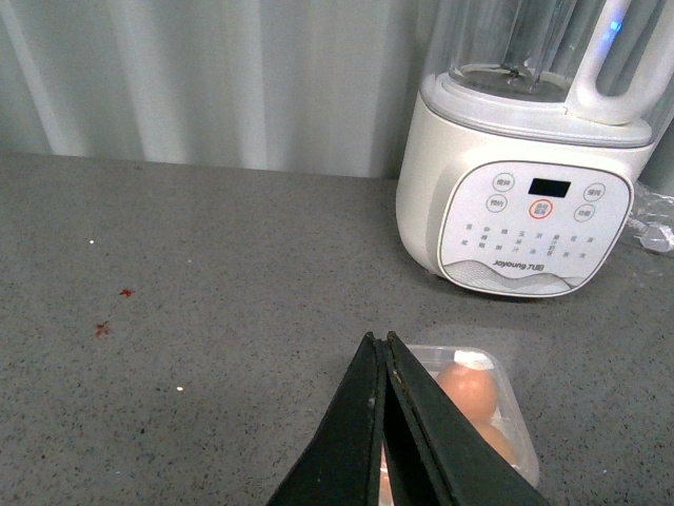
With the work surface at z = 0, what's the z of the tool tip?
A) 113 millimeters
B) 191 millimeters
B)
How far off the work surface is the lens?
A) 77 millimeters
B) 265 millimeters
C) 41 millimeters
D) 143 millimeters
B)
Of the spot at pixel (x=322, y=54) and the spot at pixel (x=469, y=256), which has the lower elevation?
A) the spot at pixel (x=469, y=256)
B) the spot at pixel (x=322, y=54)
A)
